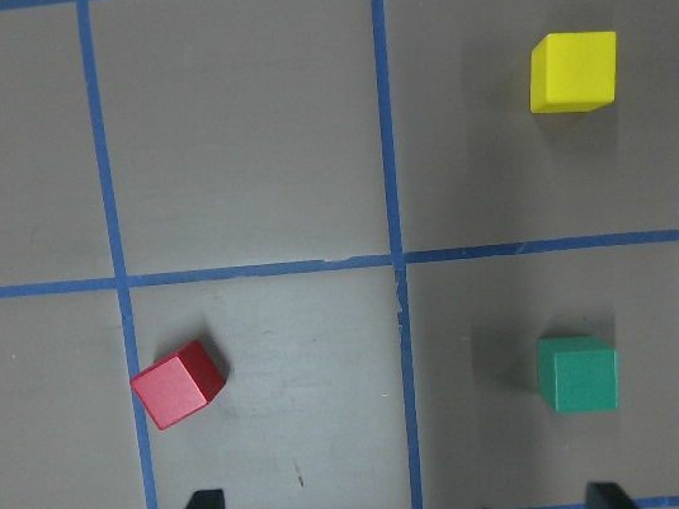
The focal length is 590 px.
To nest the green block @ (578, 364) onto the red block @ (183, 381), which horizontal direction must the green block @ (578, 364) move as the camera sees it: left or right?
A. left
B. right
A. left
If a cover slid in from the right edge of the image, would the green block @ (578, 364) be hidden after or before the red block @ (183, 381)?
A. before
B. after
A. before
